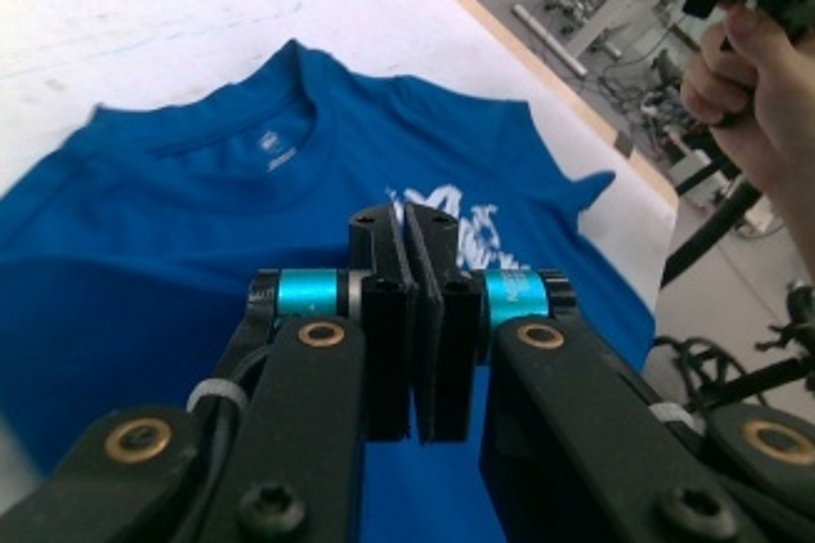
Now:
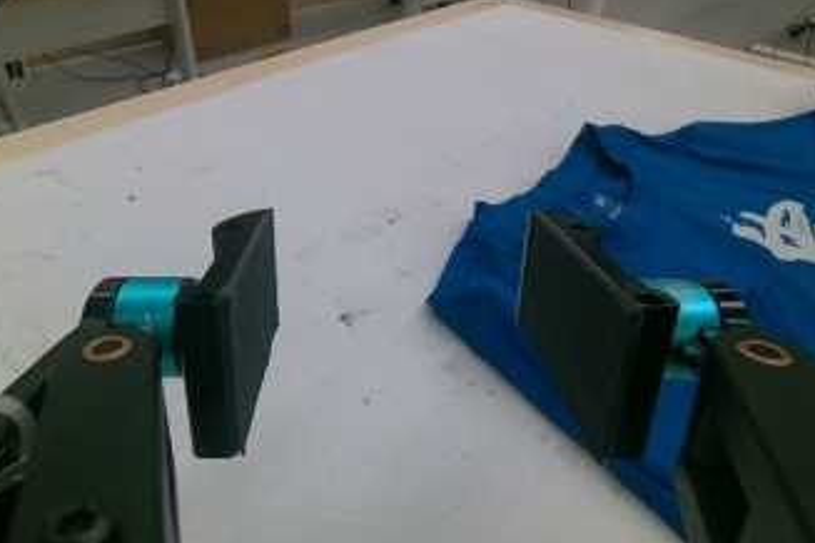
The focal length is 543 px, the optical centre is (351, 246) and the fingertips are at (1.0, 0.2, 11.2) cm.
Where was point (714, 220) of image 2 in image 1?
[377, 192]
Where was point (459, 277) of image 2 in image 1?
[25, 210]
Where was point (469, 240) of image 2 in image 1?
[64, 157]
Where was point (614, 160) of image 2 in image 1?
[306, 94]
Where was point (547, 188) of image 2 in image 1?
[216, 106]
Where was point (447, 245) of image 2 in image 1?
[33, 154]
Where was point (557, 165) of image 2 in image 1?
[241, 80]
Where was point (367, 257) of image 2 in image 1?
out of view
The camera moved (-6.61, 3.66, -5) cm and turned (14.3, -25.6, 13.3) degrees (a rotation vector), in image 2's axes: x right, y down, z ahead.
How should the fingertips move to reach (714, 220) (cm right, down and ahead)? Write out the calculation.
In image 1: (377, 192)
Lens distortion: small
With the camera's turn undone = (377, 192) rotated by (-14.3, 25.6, -13.3) degrees = (645, 295)
Shift in y = 295 − 220 = 75 px
Pixels from centre = 295 − 246 = 49 px
Depth = (focal length × move down − pixels from centre × move ahead) ÷ shift = (543 × 3.66 − 49 × (-5)) ÷ 75 = (1987.38 − (-245)) ÷ 75 = 2232.38 ÷ 75 = 29.8 cm
Right of the camera ≈ 20.1 cm
Down from the camera ≈ -1.5 cm
Offset = (right, down, depth) − fingertips = (20.1, -1.5, 29.8) − (1.0, 0.2, 11.2) = (19.1, -1.7, 18.6) cm
Between the fingers? no
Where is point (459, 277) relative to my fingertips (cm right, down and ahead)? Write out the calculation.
In image 1: (25, 210)
Lens distortion: small
With the camera's turn undone = (25, 210) rotated by (-14.3, 25.6, -13.3) degrees = (310, 385)
Shift in x = 310 − 459 = -149 px
Pixels from centre = 310 − 351 = -41 px
Depth = (focal length × move right − pixels from centre × move ahead) ÷ shift = (543 × (-6.61) − (-41) × (-5)) ÷ (-149) = (-3589.23 − 205) ÷ (-149) = -3794.23 ÷ (-149) = 25.5 cm
Right of the camera = (x − centre x) × depth ÷ focal length = (459 − 351) × 25.5 ÷ 543 = 5.1 cm
Down from the camera = (y − centre y) × depth ÷ focal length = (277 − 246) × 25.5 ÷ 543 = 1.5 cm
Offset = (right, down, depth) − fingertips = (5.1, 1.5, 25.5) − (1.0, 0.2, 11.2) = (4.1, 1.3, 14.3) cm
Between the fingers? no
